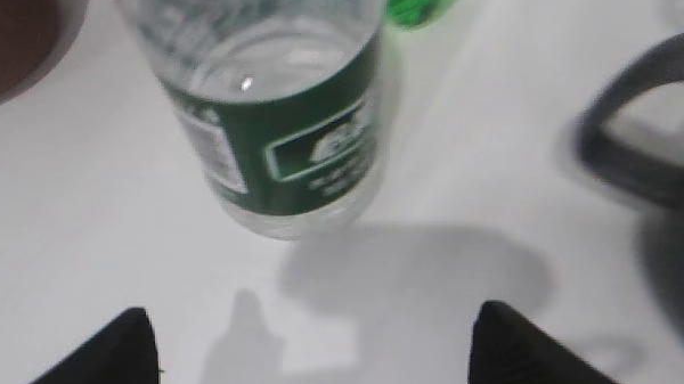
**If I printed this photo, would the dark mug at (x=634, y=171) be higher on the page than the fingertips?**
Yes.

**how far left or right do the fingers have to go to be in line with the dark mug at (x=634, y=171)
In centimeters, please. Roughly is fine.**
Right by 9 centimeters.

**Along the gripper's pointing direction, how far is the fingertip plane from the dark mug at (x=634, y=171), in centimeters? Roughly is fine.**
5 centimeters.

